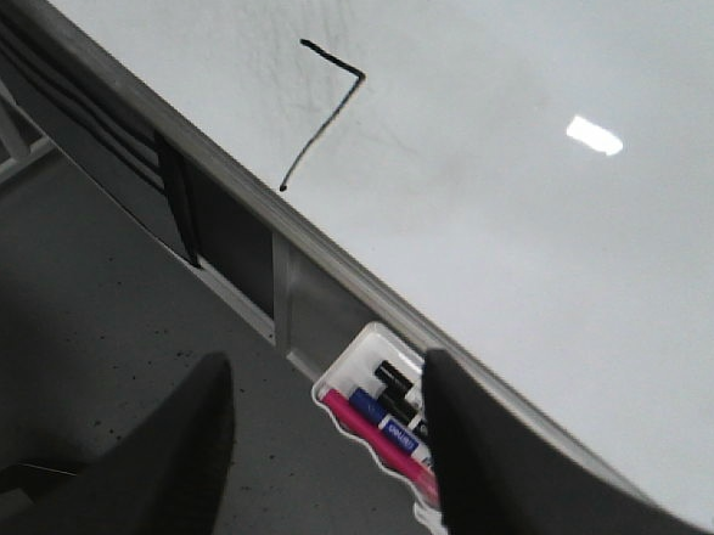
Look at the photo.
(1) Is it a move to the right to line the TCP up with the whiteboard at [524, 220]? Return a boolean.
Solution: true
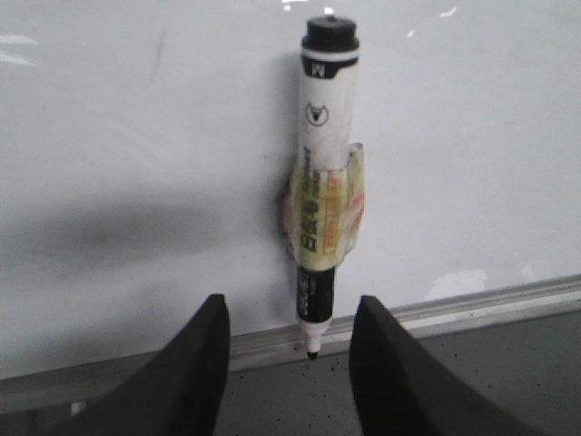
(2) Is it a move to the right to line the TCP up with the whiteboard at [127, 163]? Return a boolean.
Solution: false
